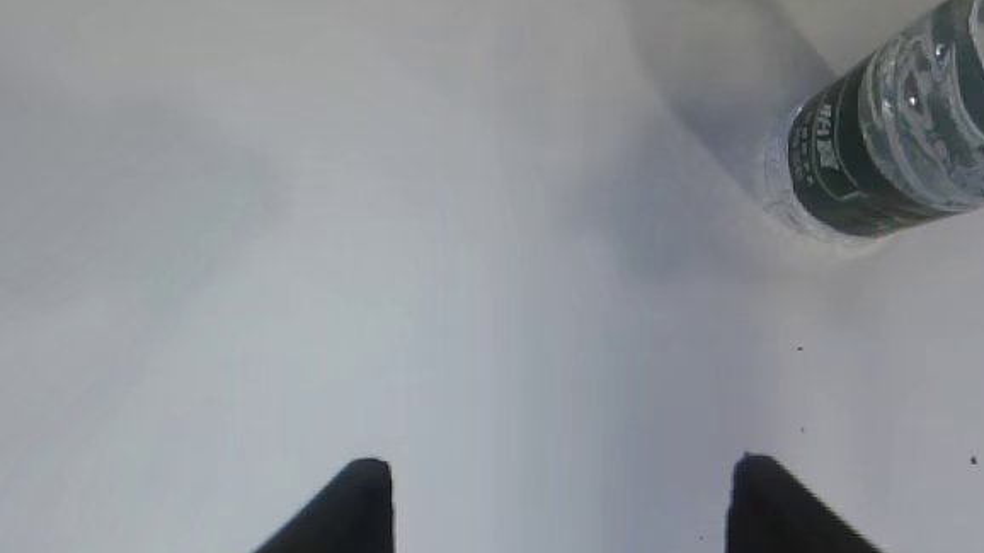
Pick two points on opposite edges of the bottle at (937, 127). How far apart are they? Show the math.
True span ~ 5.7 cm
Edge pixels: (908, 28), (963, 212)
Span in the image = sqrt((963 - 908)**2 + (212 - 28)**2) = 192 px
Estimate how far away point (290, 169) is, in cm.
31.6
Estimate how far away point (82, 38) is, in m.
0.31
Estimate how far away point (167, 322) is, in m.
0.31
